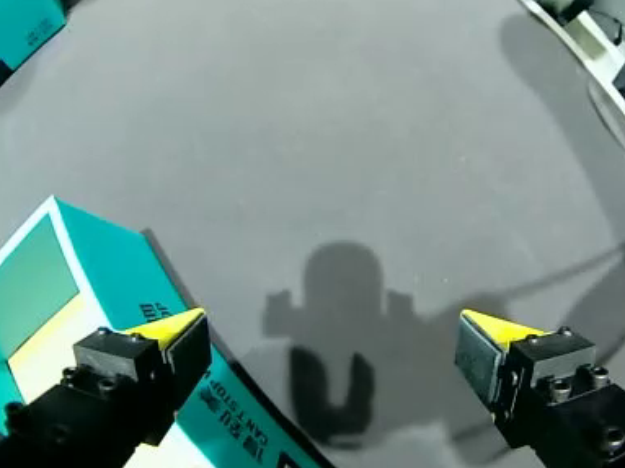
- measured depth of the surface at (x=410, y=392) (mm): 293
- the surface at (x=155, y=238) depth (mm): 319
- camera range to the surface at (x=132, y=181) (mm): 329
